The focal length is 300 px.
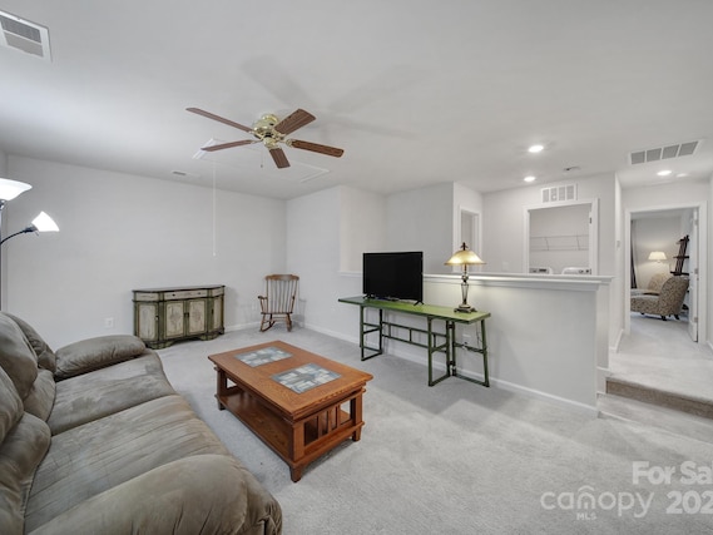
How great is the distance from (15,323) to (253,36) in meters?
2.31

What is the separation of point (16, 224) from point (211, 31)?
3975mm

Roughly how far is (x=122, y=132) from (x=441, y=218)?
4159mm

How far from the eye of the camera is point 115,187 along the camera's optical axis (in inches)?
168

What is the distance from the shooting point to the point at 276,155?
269cm

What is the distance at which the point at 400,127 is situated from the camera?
275 centimetres

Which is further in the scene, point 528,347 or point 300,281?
point 300,281

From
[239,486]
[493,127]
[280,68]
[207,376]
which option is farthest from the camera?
[207,376]

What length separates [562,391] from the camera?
262 centimetres

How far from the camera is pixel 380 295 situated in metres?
3.97

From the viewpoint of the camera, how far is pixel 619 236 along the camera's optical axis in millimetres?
4350

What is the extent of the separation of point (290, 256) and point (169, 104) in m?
3.81

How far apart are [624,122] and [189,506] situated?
385 centimetres

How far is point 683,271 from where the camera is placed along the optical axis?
6.61m

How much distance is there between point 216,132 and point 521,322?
11.5 ft

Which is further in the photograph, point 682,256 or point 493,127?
point 682,256

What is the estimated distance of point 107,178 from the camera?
4206 mm

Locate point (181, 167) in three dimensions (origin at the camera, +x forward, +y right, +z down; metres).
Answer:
(3.98, -2.33, -1.33)

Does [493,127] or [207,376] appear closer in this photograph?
[493,127]

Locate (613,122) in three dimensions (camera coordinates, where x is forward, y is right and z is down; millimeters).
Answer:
(2568, 2255, -1277)

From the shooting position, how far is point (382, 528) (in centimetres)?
144

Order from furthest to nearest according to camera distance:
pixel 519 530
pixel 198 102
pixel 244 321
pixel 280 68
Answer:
pixel 244 321 > pixel 198 102 > pixel 280 68 > pixel 519 530

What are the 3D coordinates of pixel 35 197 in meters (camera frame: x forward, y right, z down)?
(3.75, -3.98, -0.87)
